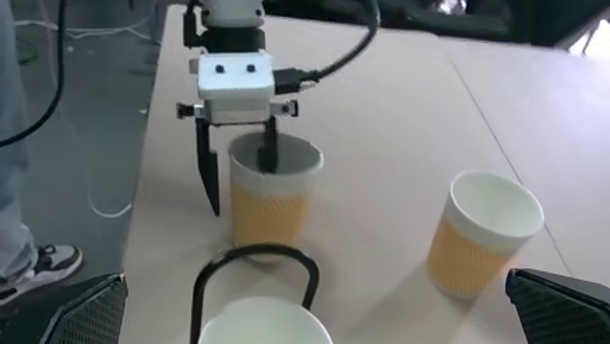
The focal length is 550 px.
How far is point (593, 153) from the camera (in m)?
0.642
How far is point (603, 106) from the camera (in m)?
0.728
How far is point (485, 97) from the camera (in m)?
0.704
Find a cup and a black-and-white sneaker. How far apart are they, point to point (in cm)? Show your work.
Cup: pixel (493, 214), depth ≈ 46.0 cm
Black-and-white sneaker: pixel (59, 262), depth ≈ 127.5 cm
Gap across the image ≈ 66.6 cm
Depth gap = 127.5 - 46.0 = 81.5 cm
Total distance = sqrt(gap across the image^2 + depth gap^2) = sqrt(66.6^2 + 81.5^2) = 105.3 cm
